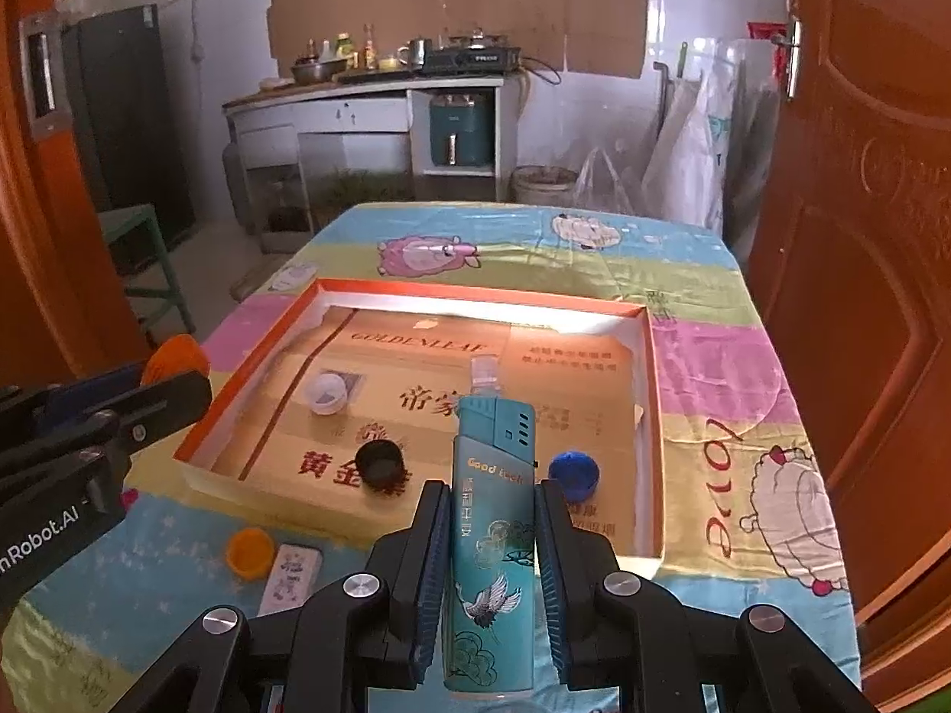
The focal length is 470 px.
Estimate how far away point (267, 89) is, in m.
1.595
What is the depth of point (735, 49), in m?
1.481
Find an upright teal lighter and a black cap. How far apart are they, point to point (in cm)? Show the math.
Upright teal lighter: at (491, 536), depth ≈ 11.2 cm
Black cap: at (380, 463), depth ≈ 28.1 cm
Difference across the image ≈ 7.2 cm
Depth difference = 28.1 - 11.2 = 16.9 cm
Total distance = sqrt(difference across the image^2 + depth difference^2) = sqrt(7.2^2 + 16.9^2) = 18.4 cm
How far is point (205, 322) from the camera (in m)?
1.598
